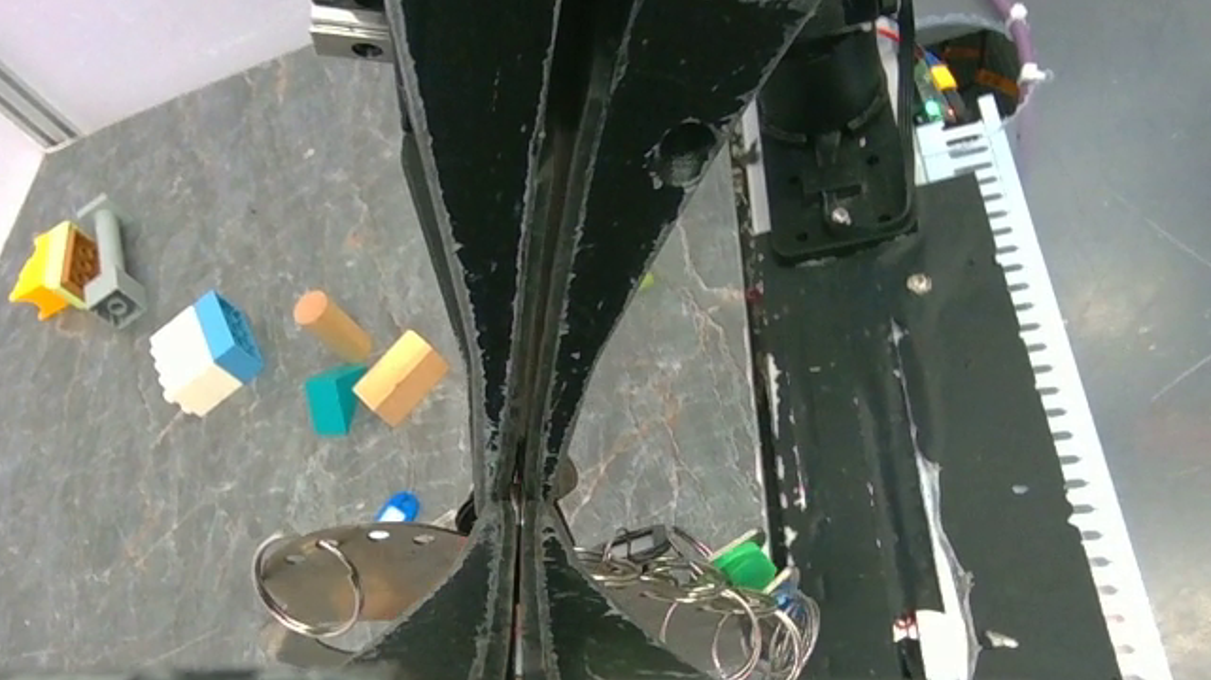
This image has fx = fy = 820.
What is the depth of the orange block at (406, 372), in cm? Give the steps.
True span ≈ 4.7 cm
Edges: (373, 409), (429, 348)
Span in the image = √((429 − 373)² + (409 − 348)²) = 83 px
Distance from the camera = focal length × true span ÷ span in the image = 820 × 4.7 ÷ 83 = 46.4 cm
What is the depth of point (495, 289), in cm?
11.9
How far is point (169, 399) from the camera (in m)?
0.54
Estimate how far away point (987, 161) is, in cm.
40.7
